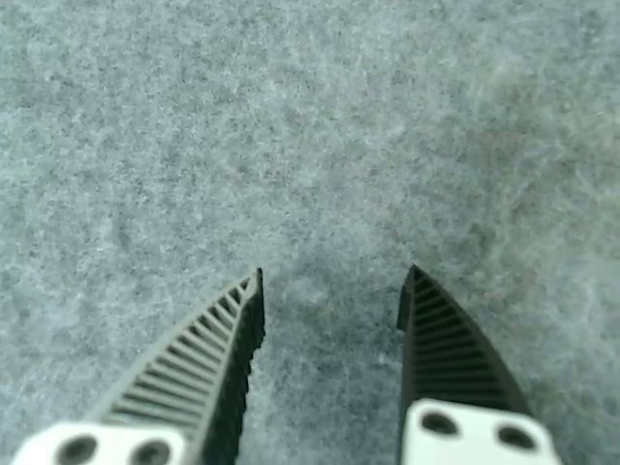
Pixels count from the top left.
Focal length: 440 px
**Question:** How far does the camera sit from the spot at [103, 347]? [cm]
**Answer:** Estimated at 11.1 cm.

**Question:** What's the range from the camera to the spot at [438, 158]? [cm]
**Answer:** Roughly 11.6 cm.

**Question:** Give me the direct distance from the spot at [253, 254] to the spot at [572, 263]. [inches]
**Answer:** 3.2 in

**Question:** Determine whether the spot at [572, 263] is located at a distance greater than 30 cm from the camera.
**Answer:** no

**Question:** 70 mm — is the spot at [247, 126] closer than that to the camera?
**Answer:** no

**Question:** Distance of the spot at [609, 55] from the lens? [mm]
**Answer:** The camera is 118 mm from the spot at [609, 55].

